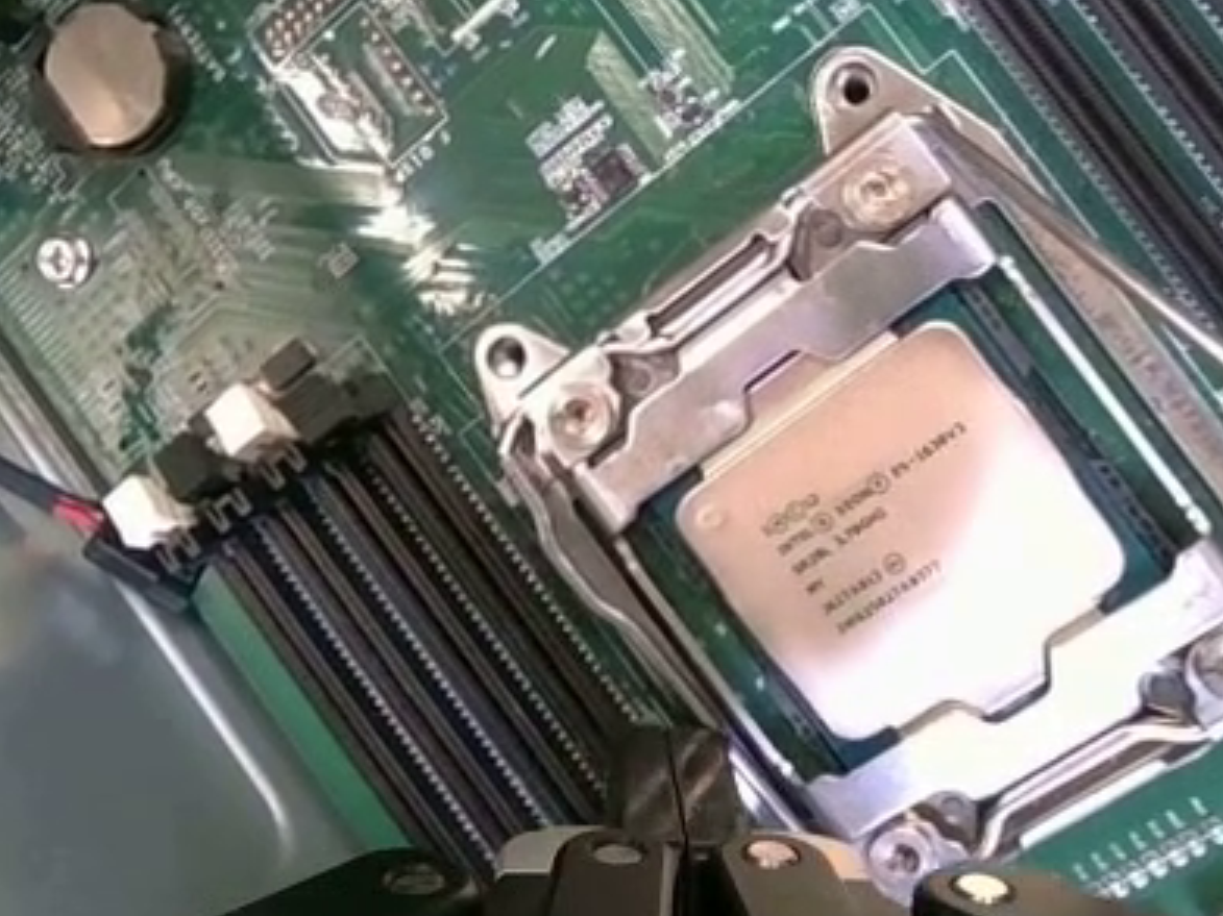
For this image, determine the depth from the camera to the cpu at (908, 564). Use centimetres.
14.9

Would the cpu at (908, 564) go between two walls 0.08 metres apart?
Yes

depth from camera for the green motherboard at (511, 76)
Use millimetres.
162

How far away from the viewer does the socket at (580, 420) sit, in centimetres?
16.0

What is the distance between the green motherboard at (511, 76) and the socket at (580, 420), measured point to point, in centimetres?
4.6

